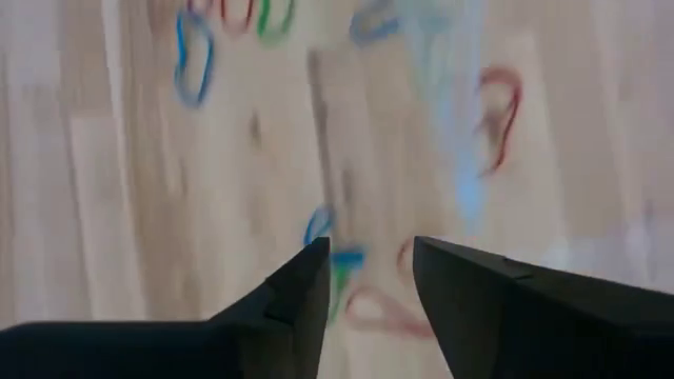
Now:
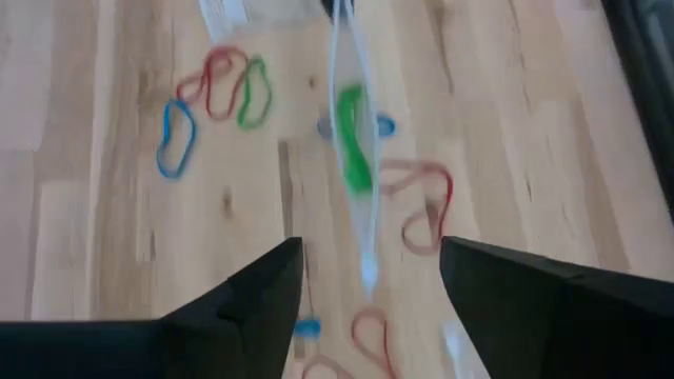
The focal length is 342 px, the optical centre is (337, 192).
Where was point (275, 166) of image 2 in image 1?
[305, 83]
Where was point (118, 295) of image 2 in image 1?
[158, 229]
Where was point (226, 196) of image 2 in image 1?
[254, 120]
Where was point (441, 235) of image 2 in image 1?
[504, 151]
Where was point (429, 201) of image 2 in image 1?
[490, 114]
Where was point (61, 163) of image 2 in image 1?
[82, 97]
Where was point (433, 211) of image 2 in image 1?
[494, 125]
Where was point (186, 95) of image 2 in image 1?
[199, 5]
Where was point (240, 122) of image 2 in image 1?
[261, 31]
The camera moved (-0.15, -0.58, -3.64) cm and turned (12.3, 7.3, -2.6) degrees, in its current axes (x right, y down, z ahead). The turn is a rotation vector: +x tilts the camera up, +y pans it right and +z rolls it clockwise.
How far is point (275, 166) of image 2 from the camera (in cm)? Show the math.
Same point in image 1: (305, 83)
Lens distortion: small
With the camera's turn undone = (305, 83) rotated by (-12.3, -7.3, 2.6) degrees = (266, 156)
Shift in y = 156 − 166 = -10 px
Pixels from centre = 156 − 192 = -36 px
Depth = (focal length × move down − pixels from centre × move ahead) / shift = (342 × (-0.58) − (-36) × (-3.64)) / (-10) = (-198.36 − 131.04) / (-10) = -329.4 / (-10) = 32.9 cm
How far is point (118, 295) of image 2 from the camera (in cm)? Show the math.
Same point in image 1: (158, 229)
Lens distortion: small
With the camera's turn undone = (158, 229) rotated by (-12.3, -7.3, 2.6) degrees = (84, 302)
Shift in x = 84 − 118 = -34 px
Pixels from centre = 84 − 337 = -253 px
Depth = (focal length × move right − pixels from centre × move ahead) / shift = (342 × (-0.15) − (-253) × (-3.64)) / (-34) = (-51.3 − 920.92) / (-34) = -972.22 / (-34) = 28.6 cm
